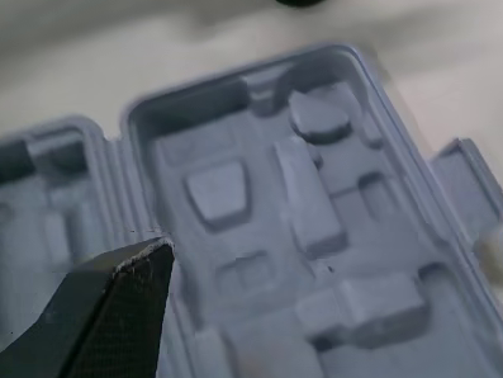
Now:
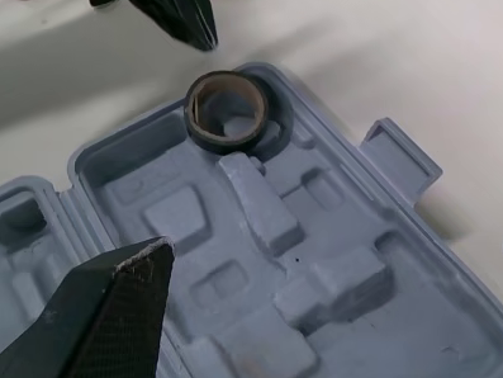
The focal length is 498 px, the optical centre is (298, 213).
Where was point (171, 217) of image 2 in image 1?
[213, 191]
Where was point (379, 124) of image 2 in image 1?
[458, 144]
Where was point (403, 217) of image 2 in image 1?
[457, 252]
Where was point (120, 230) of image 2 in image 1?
[160, 192]
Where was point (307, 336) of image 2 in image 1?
[320, 353]
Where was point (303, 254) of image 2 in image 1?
[338, 265]
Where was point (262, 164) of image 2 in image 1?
[320, 155]
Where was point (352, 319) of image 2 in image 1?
[373, 347]
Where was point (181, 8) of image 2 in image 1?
moved
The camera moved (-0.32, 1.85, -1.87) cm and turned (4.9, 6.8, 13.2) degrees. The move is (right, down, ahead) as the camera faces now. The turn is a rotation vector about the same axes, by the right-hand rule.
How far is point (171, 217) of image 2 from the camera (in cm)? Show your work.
In image 1: (213, 191)
Lens distortion: small
Corrected for the turn = (213, 191) rotated by (-4.9, -6.8, -13.2) degrees = (153, 261)
Parallax in y = 261 - 217 = 44 px
Pixels from centre = 261 - 213 = 48 px
Depth = (focal length * move down - pixels from centre * move ahead) / parallax = (498 * 1.85 - 48 * (-1.87)) / 44 = (921.3 - (-89.76)) / 44 = 1011.06 / 44 = 23.0 cm
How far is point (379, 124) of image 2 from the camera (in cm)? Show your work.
In image 1: (458, 144)
Lens distortion: small
Corrected for the turn = (458, 144) rotated by (-4.9, -6.8, -13.2) degrees = (380, 161)
Parallax in y = 161 - 124 = 37 px
Pixels from centre = 161 - 213 = -52 px
Depth = (focal length * move down - pixels from centre * move ahead) / parallax = (498 * 1.85 - (-52) * (-1.87)) / 37 = (921.3 - 97.24) / 37 = 824.06 / 37 = 22.3 cm
